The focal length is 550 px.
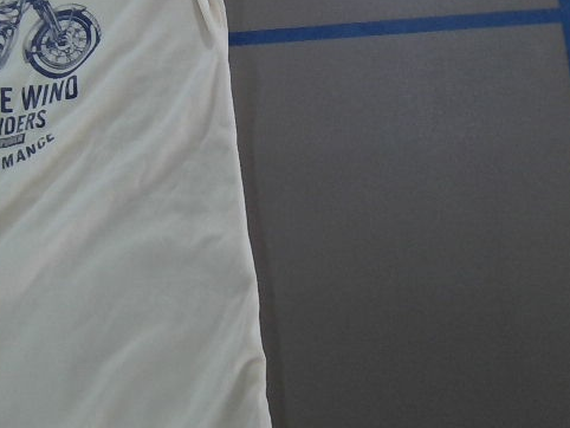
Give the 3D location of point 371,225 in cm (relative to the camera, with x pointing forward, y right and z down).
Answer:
(30.0, 4.7, 0.6)

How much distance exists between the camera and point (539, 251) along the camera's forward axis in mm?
287

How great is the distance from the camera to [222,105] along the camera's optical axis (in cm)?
32.6

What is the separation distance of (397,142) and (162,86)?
14.7 cm

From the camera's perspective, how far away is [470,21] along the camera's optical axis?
333mm

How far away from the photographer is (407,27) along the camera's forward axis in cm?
33.6

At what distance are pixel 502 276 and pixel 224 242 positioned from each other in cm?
14.7

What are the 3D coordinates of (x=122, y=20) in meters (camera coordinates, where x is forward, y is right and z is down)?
(0.358, -0.106, -0.127)

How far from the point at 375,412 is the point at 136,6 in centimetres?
28.9

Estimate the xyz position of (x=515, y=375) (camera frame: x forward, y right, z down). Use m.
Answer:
(0.269, 0.112, 0.079)

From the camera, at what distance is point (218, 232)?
30.4 cm

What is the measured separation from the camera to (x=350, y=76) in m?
0.329

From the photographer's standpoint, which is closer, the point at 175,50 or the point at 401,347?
the point at 401,347

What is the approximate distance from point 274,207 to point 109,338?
11.4 cm

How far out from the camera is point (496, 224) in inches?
11.55

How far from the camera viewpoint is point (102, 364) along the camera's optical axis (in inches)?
11.13

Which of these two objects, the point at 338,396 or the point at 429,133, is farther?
the point at 429,133

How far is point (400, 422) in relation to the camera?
267 mm

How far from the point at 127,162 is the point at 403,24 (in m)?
0.186

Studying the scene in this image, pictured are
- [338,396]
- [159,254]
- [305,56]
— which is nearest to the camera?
[338,396]

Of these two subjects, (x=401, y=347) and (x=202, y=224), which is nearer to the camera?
(x=401, y=347)

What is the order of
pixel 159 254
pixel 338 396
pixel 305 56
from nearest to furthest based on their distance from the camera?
pixel 338 396
pixel 159 254
pixel 305 56

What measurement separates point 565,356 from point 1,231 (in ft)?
1.013
